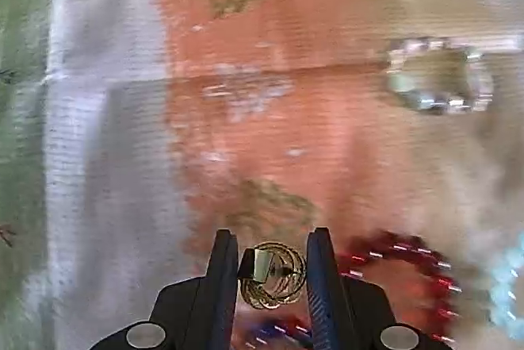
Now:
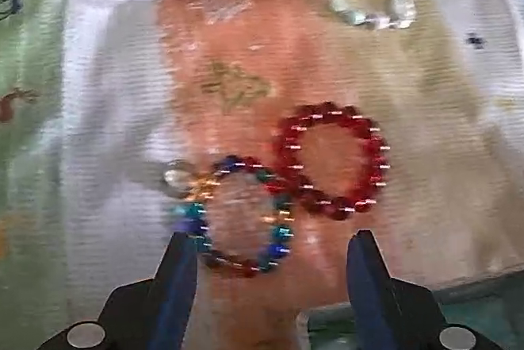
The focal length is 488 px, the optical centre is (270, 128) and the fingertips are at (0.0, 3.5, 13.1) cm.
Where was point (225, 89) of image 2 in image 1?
[258, 220]
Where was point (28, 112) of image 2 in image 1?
[8, 258]
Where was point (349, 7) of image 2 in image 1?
[414, 86]
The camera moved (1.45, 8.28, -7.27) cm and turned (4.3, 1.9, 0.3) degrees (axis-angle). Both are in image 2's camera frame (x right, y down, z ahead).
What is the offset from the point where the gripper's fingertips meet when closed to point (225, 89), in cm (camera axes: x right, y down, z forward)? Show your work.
Match in image 1: (258, 220)
Lens distortion: small
With the camera's turn undone = (258, 220) rotated by (-4.3, -1.9, -0.3) degrees = (242, 259)
Disparity in y = 259 - 89 = 170 px
Pixels from centre = 259 - 128 = 131 px
Depth = (focal length * move down - pixels from centre * move ahead) / disparity = (488 * 8.28 - 131 * (-7.27)) / 170 = (4040.64 - (-952.37)) / 170 = 4993.01 / 170 = 29.4 cm
Right of the camera = (x - centre x) * depth / focal length = (225 - 270) * 29.4 / 488 = -2.7 cm
Down from the camera = (y - centre y) * depth / focal length = (89 - 128) * 29.4 / 488 = -2.3 cm
From the fingertips = (right, down, depth) - fingertips = (-2.7, -2.3, 29.4) - (0.0, 3.5, 13.1) = (-2.7, -5.8, 16.3) cm
If I closed now, would that point be between the fingertips? no
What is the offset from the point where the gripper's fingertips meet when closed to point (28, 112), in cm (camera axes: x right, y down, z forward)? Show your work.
Match in image 1: (8, 258)
Lens distortion: too large to triangulate
Estimated depth ≈ 25.7 cm
Right of the camera ≈ -14.0 cm
Down from the camera ≈ -0.9 cm
From the fingertips = (right, down, depth) - fingertips = (-14.0, -0.9, 25.7) - (0.0, 3.5, 13.1) = (-14.0, -4.4, 12.6) cm
If I closed now, would that point be between the fingertips? no
